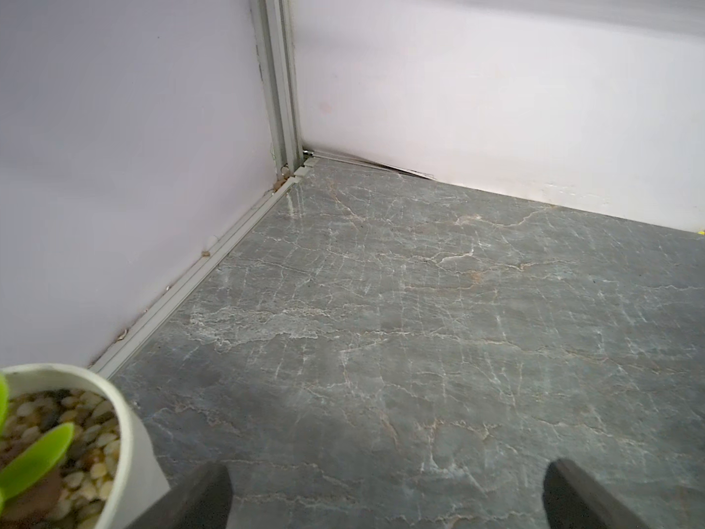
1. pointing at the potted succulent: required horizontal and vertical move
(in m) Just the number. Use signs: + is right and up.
-0.098, 0.004
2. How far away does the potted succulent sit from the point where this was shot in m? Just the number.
0.093
